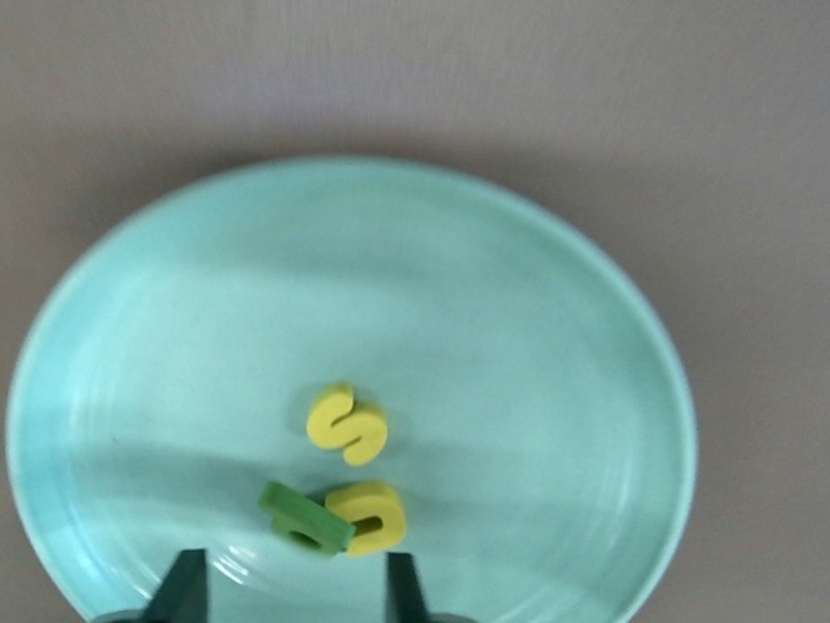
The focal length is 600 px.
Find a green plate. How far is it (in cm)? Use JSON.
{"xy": [152, 334], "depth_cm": 17.2}
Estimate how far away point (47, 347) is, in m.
0.161
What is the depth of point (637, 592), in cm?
18.1
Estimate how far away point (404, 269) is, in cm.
16.4
